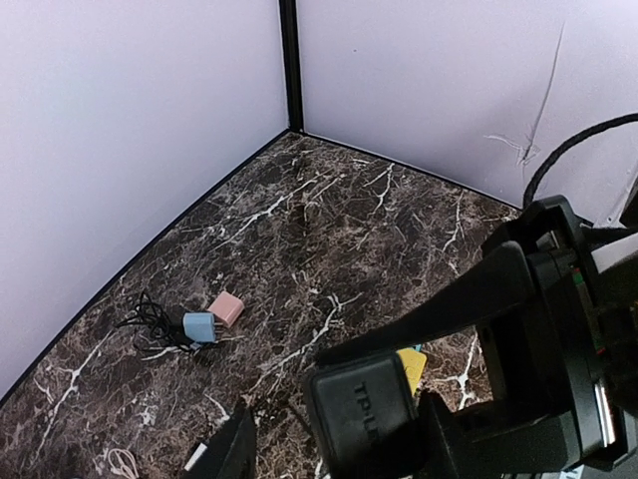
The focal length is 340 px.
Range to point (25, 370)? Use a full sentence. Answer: Along the camera's viewing axis, point (25, 370) is 17.5 in out.
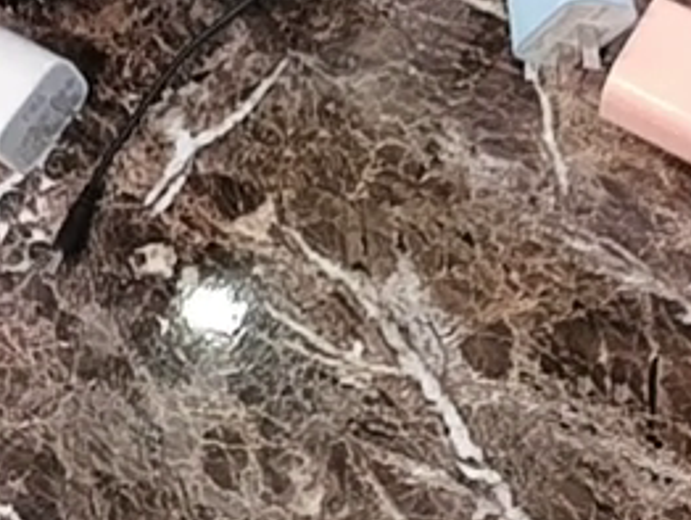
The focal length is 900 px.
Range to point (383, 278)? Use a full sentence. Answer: Along the camera's viewing axis, point (383, 278) is 10.9 in out.
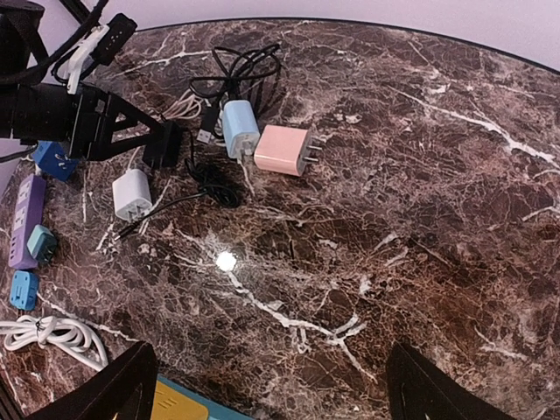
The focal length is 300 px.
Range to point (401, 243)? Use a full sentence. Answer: Along the camera's viewing axis, point (401, 243) is 9.1 in out.
